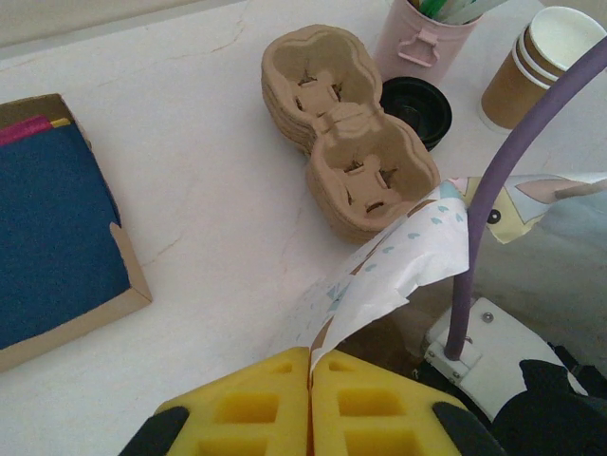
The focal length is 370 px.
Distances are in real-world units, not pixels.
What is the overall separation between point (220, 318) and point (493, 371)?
0.768ft

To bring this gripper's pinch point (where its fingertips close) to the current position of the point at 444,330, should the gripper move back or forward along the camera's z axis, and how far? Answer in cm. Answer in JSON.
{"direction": "forward", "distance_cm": 10.5}

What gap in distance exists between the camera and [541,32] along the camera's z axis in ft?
1.207

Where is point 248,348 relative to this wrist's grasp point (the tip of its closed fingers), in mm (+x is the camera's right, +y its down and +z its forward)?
(-51, 74, 242)

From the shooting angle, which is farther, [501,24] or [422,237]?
[501,24]

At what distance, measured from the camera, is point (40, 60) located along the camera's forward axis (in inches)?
16.51

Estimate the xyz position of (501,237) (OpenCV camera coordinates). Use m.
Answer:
(0.069, 0.003, 0.129)

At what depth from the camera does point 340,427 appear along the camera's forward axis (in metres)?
0.058

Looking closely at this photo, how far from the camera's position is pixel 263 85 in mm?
362

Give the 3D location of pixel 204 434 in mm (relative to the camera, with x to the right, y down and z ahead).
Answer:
(-15, 32, 57)

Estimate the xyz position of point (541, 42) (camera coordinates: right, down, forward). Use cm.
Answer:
(23.3, -18.2, 36.3)

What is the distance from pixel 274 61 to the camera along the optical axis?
35.3 cm

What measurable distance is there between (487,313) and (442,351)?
1.44 inches

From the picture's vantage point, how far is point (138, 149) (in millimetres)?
394

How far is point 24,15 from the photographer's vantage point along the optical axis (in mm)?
426

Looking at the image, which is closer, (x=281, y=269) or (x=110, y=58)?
(x=281, y=269)

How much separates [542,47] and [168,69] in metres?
0.400

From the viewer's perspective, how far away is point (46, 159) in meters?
0.357

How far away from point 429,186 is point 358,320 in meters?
0.274

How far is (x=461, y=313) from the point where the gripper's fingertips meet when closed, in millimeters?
87

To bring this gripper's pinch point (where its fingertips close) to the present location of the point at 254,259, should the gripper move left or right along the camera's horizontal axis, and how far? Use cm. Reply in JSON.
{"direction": "left", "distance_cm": 5.0}

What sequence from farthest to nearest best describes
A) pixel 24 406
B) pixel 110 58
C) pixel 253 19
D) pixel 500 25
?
1. pixel 500 25
2. pixel 253 19
3. pixel 110 58
4. pixel 24 406

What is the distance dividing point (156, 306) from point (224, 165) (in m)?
0.159

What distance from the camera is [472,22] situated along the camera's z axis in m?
0.365

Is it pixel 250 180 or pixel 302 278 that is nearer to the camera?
pixel 302 278

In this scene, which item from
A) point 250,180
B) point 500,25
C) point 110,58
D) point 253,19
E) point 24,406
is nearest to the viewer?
point 24,406

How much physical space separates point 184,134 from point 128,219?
0.112 metres
